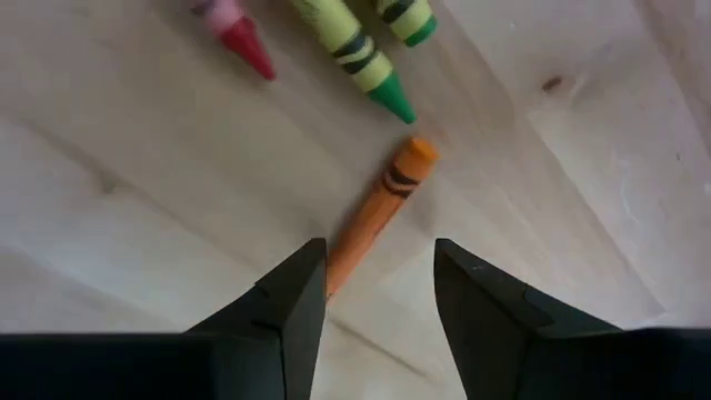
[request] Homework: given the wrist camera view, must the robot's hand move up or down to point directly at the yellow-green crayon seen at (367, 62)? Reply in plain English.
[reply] To be aimed dead at the yellow-green crayon seen at (367, 62), I should move in my camera view up.
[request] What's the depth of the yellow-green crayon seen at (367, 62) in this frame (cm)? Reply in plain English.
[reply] In camera coordinates, the yellow-green crayon seen at (367, 62) has a depth of 7.7 cm.
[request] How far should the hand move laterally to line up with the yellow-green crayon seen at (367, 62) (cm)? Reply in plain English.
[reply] Seen from the wrist camera, the yellow-green crayon seen at (367, 62) is offset from the fingertips by 0.8 cm left.
